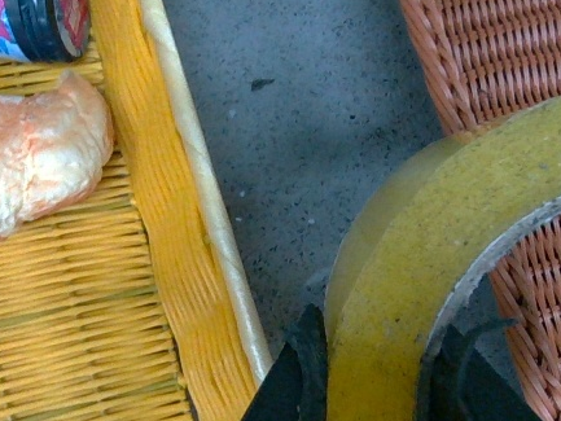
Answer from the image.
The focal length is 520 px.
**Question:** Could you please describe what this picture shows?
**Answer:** A gripper is holding a curved yellow object above a dark grey surface, with a yellow woven basket holding a few items on the left and a reddish-brown woven one on the right.

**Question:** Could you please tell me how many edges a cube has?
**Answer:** A cube has twelve edges.

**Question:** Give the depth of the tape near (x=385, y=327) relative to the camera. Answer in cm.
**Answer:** approximately 8 centimetres

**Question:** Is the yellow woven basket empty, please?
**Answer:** No, there are items in the yellow woven basket.

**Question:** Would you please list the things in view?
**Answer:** Curved yellow object, two woven baskets, pale orange-and-white item, dark-rimmed colourful item, dark gripper fingers, grey surface

